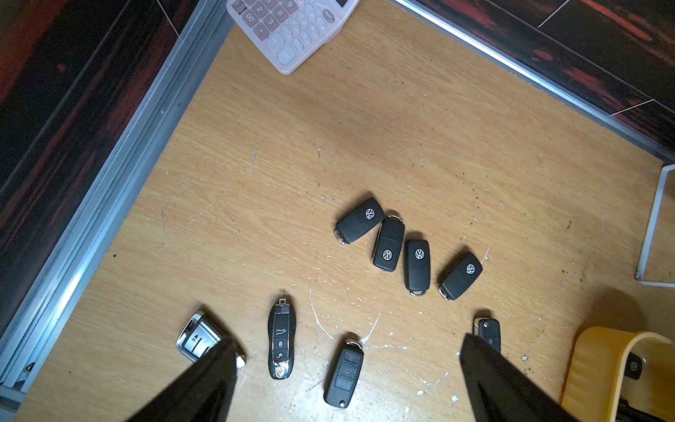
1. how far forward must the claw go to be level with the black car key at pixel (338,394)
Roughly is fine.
9 centimeters
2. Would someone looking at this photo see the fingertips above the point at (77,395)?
yes
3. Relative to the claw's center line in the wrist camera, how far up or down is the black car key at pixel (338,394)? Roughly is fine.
21 centimeters down
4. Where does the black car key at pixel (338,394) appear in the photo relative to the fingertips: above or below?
below
